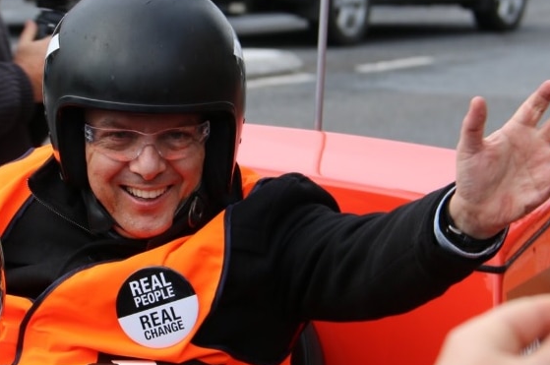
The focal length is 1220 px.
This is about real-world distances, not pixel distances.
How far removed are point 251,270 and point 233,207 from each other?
0.14 m

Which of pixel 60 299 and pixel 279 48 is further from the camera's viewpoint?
pixel 279 48

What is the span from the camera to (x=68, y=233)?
8.45ft

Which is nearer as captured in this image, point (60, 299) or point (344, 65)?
point (60, 299)

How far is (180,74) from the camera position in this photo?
247 centimetres

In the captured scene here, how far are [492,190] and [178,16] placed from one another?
83 cm

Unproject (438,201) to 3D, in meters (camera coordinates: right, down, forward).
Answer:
(0.29, 0.03, 2.15)

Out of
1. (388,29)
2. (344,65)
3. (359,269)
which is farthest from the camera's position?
(388,29)

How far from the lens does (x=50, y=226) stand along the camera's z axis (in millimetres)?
2586

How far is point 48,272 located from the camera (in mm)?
2475

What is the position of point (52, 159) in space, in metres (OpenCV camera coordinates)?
(-0.48, -0.05, 2.66)

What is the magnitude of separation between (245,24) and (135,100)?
11094 millimetres

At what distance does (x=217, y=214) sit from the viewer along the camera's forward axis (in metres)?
2.46

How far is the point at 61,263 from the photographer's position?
8.19 feet

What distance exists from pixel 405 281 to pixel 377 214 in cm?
25

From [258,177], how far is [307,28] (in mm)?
10583

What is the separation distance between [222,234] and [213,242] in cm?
3

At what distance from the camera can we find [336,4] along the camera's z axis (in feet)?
37.3

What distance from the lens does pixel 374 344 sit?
99.2 inches

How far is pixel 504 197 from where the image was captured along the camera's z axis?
2042mm

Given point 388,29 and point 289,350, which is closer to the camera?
point 289,350

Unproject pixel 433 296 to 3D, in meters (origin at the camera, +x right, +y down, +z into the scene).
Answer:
(0.28, 0.21, 2.19)

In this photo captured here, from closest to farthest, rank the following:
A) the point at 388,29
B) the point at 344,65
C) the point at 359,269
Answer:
the point at 359,269, the point at 344,65, the point at 388,29
